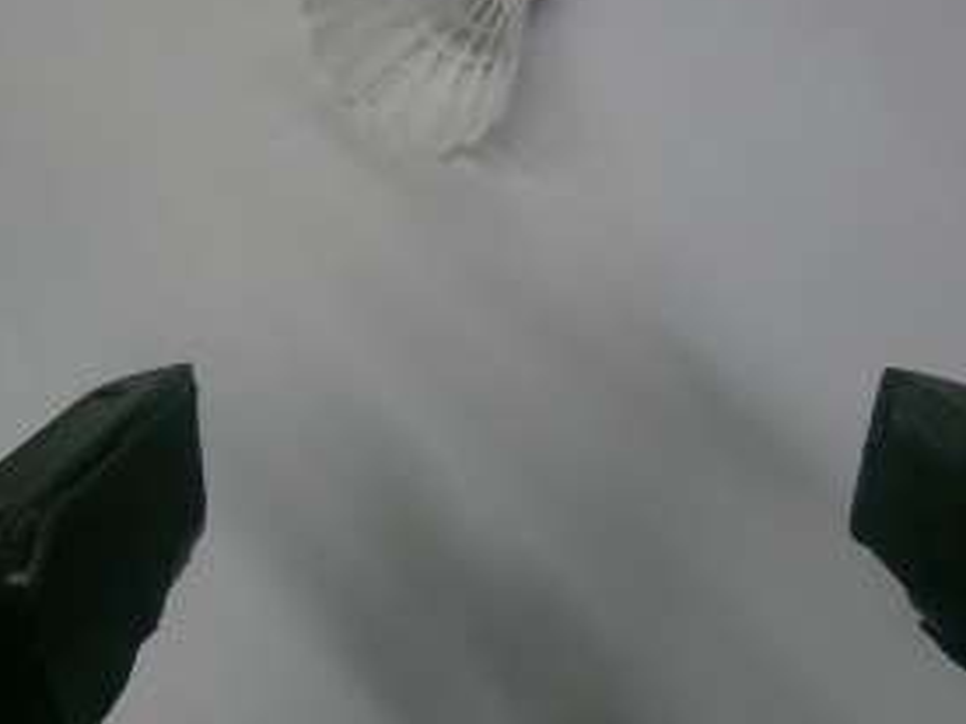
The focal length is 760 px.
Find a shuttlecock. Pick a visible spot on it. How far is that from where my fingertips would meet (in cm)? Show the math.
Where the fingertips would meet: pixel (509, 421), depth ≈ 11.2 cm
Shuttlecock: pixel (428, 26), depth ≈ 22.8 cm
Forward = object depth - fingertip depth = 22.8 - 11.2 = 11.6 cm
Right of the fingertips ≈ -1.5 cm
Down from the fingertips ≈ -11.1 cm
Total distance = √(forward² + right² + down²) = √(11.6² + (-1.5)² + (-11.1)²) = 16.1 cm
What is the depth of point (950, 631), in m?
0.079
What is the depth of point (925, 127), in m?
0.211
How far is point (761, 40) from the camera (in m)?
0.224
